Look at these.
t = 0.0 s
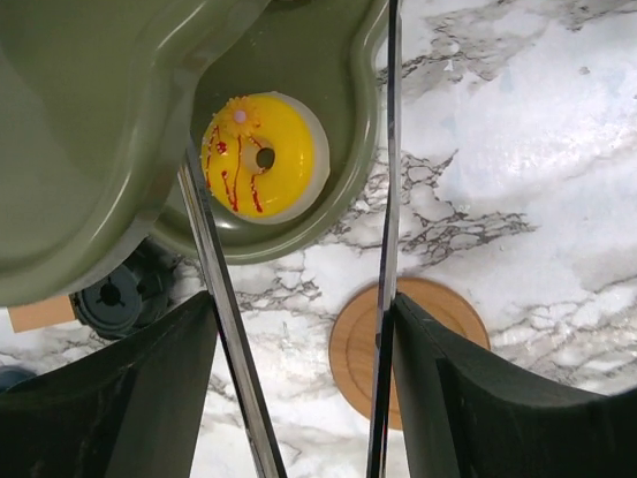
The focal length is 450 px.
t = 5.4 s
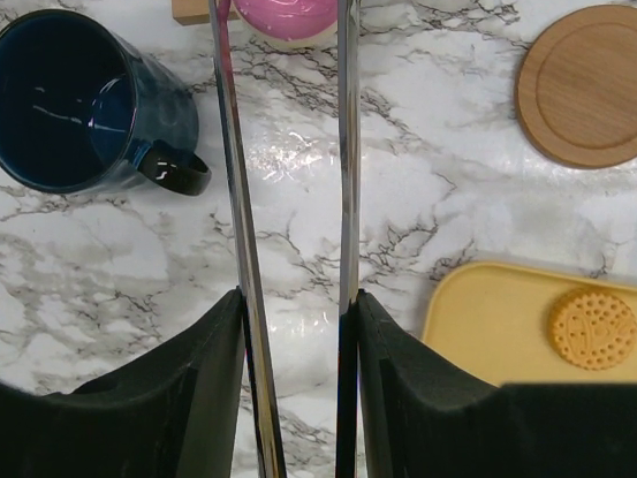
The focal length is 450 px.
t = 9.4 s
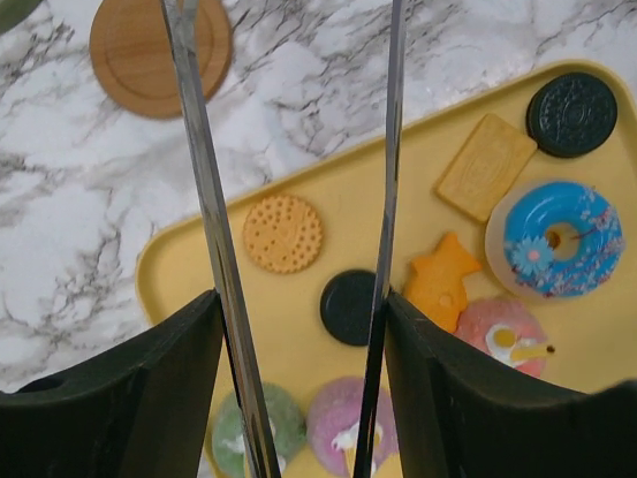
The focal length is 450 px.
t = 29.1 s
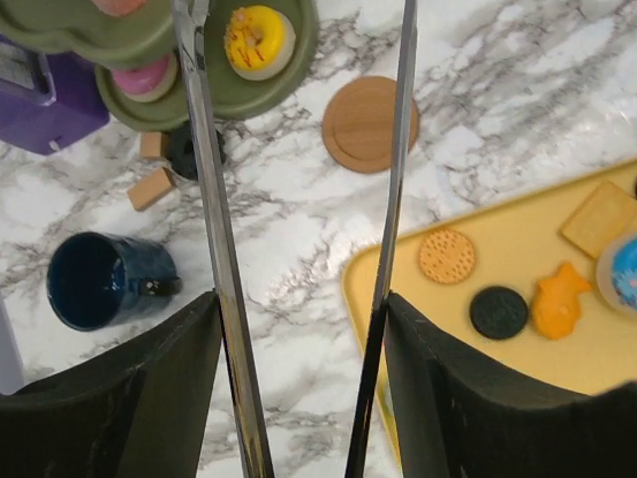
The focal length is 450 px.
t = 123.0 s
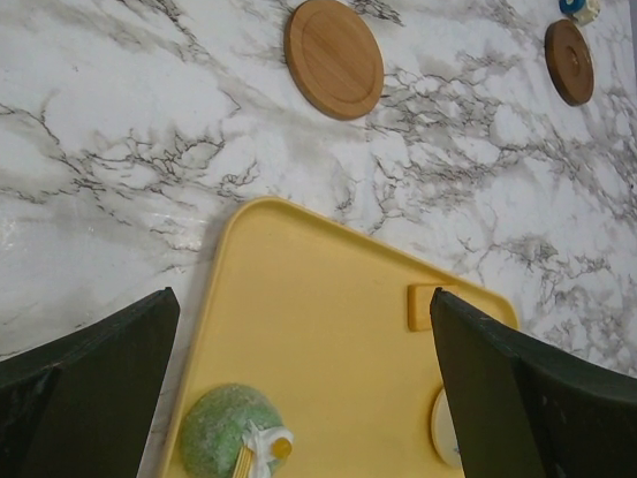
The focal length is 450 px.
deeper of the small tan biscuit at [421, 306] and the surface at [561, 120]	the surface at [561, 120]
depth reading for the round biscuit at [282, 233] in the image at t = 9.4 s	26.6 cm
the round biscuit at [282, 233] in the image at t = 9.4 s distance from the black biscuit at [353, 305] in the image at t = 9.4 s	5.9 cm
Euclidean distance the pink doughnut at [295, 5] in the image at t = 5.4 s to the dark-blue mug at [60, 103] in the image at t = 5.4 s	16.0 cm
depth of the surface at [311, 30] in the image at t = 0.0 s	24.2 cm
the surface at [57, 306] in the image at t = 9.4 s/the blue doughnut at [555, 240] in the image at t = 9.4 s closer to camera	the blue doughnut at [555, 240] in the image at t = 9.4 s
